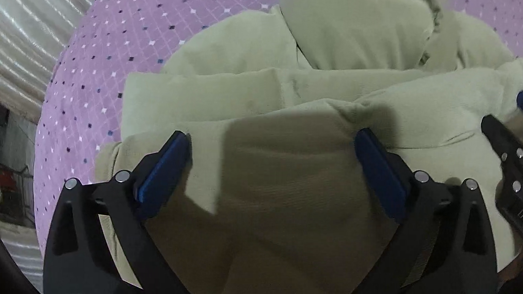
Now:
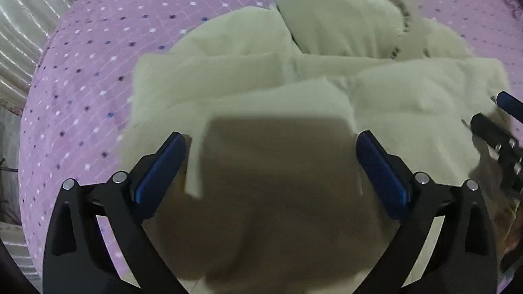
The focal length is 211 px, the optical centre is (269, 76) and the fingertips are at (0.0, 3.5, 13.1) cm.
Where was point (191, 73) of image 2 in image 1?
[177, 94]
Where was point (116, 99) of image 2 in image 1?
[117, 116]
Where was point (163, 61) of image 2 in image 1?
[150, 82]
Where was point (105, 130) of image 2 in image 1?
[105, 148]
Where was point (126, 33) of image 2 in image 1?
[127, 47]
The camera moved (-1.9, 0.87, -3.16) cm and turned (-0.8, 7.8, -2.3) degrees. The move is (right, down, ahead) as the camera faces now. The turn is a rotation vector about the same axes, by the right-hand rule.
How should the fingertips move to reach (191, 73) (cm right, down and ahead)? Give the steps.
In image 1: (177, 94)
Lens distortion: small
Corrected for the turn = (177, 94) rotated by (0.8, -7.8, 2.3) degrees = (140, 88)
Disparity in x = 140 - 191 = -51 px
Pixels from centre = 140 - 269 = -129 px
Depth = (focal length * move right - pixels from centre * move ahead) / disparity = (211 * (-1.9) - (-129) * (-3.16)) / (-51) = (-400.9 - 407.64) / (-51) = -808.54 / (-51) = 15.9 cm
Right of the camera: about -6.2 cm
Down from the camera: about -0.2 cm
Offset = (right, down, depth) - fingertips = (-6.2, -0.2, 15.9) - (0.0, 3.5, 13.1) = (-6.2, -3.7, 2.8) cm
Between the fingers? no
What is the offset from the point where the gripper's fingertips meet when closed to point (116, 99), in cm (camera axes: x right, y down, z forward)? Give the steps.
In image 1: (117, 116)
Lens distortion: too large to triangulate
Depth by eye: about 20.2 cm
Right of the camera: about -18.2 cm
Down from the camera: about 2.7 cm
Offset = (right, down, depth) - fingertips = (-18.2, 2.7, 20.2) - (0.0, 3.5, 13.1) = (-18.2, -0.8, 7.1) cm
Between the fingers? no
